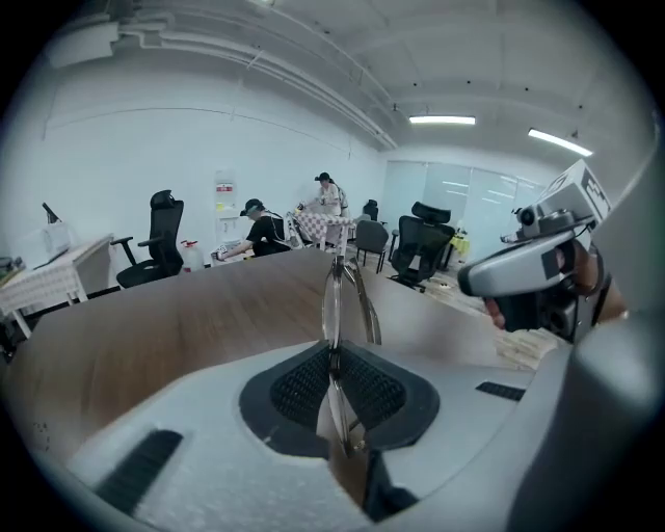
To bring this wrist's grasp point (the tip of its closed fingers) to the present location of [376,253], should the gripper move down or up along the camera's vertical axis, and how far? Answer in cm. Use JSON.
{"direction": "up", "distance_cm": 18.4}

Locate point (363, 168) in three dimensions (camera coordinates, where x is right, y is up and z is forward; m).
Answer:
(0.743, 2.228, 3.366)

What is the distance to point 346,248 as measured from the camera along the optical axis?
3.264 m

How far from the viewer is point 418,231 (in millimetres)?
1291

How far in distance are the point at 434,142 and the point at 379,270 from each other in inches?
133.70

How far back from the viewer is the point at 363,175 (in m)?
3.438

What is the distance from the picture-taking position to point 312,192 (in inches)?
103.12

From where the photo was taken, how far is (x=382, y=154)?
359.7 centimetres

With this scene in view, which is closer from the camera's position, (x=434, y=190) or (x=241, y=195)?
(x=241, y=195)

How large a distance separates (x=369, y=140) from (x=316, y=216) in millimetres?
2859

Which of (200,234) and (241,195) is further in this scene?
(241,195)

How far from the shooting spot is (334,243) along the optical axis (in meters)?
2.656

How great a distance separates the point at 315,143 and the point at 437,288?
313.0cm

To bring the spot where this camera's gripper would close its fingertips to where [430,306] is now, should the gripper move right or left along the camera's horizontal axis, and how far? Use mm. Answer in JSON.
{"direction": "right", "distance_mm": 292}

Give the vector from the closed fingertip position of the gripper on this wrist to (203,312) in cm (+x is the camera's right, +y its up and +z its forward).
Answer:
(-29.7, -5.8, 17.9)

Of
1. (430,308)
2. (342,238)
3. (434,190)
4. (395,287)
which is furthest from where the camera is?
(434,190)

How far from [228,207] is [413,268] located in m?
2.201

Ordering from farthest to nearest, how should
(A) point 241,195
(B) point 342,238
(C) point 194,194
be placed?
(B) point 342,238 > (A) point 241,195 > (C) point 194,194

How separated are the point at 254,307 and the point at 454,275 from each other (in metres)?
3.541

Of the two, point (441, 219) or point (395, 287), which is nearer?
point (395, 287)

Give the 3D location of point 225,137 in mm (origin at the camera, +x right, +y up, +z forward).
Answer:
(-1294, 1539, 1406)

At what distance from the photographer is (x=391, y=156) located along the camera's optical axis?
3.490 meters

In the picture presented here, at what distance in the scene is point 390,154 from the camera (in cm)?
348.6

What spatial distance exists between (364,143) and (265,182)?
103.56 inches

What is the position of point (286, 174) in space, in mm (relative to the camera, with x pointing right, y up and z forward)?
(-693, 1362, 2176)

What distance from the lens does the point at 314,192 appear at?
8.683ft

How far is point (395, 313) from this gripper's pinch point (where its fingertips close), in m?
0.322
